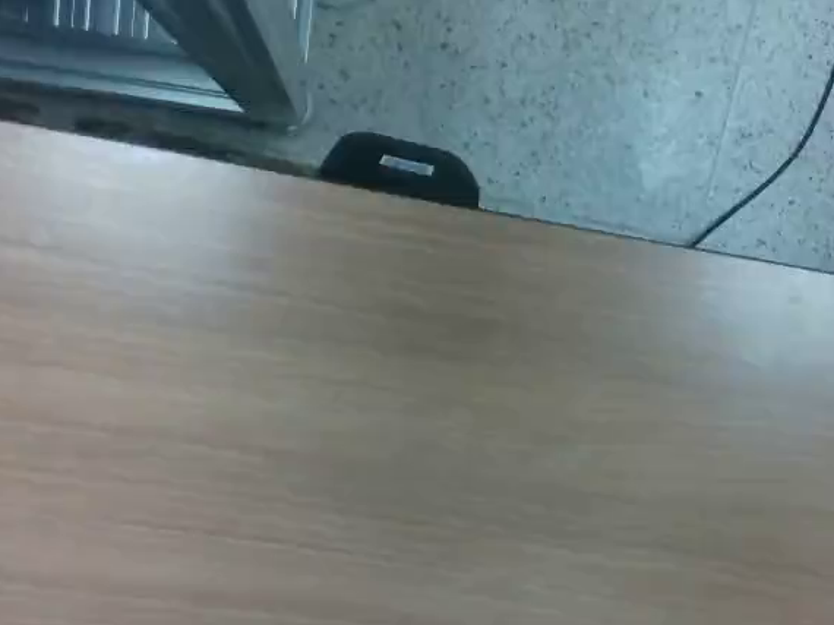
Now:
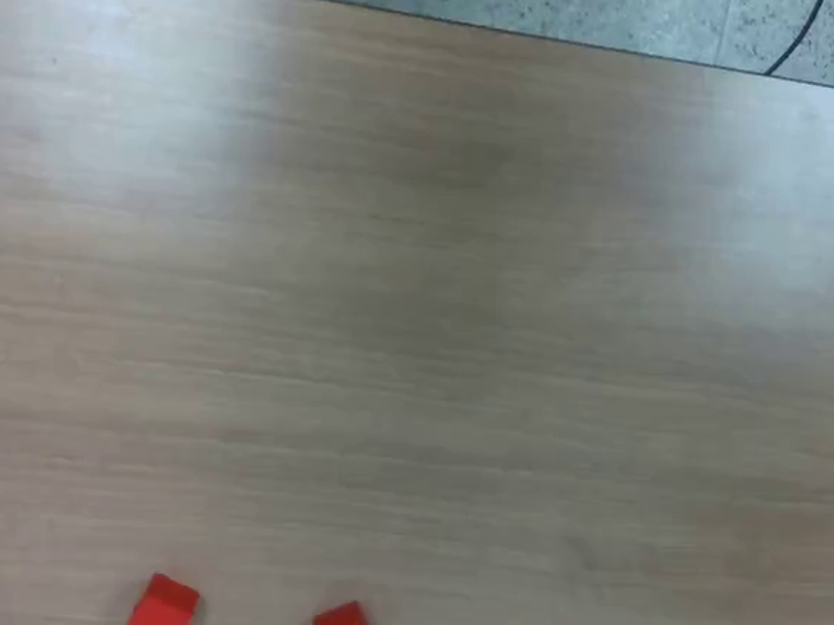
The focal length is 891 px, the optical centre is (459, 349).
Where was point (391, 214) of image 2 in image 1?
[378, 383]
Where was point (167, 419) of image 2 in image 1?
[142, 582]
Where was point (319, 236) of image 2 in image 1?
[305, 403]
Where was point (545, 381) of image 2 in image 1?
[527, 550]
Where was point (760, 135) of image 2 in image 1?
[747, 315]
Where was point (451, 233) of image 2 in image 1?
[437, 403]
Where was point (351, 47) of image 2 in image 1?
[346, 224]
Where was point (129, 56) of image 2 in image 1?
[124, 228]
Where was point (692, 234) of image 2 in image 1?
[679, 410]
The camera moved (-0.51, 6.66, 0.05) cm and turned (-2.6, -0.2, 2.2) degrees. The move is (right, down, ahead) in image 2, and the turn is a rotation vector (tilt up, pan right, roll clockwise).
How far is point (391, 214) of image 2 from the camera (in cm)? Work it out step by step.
Match in image 1: (378, 383)
Lens distortion: small
Corrected for the turn = (378, 383) rotated by (2.6, 0.2, -2.2) degrees = (382, 346)
Parallax in y = 346 - 214 = 132 px
Pixels from centre = 346 - 349 = -3 px
Depth = (focal length * move down - pixels from centre * move ahead) / parallax = (891 * 6.66 - (-3) * 0.05) / 132 = (5934.06 - (-0.15)) / 132 = 5934.21 / 132 = 45.0 cm
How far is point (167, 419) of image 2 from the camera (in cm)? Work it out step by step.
Match in image 1: (142, 582)
Lens distortion: small
Corrected for the turn = (142, 582) rotated by (2.6, 0.2, -2.2) degrees = (157, 551)
Parallax in y = 551 - 419 = 132 px
Pixels from centre = 551 - 349 = 202 px
Depth = (focal length * move down - pixels from centre * move ahead) / parallax = (891 * 6.66 - 202 * 0.05) / 132 = (5934.06 - 10.1) / 132 = 5923.96 / 132 = 44.9 cm
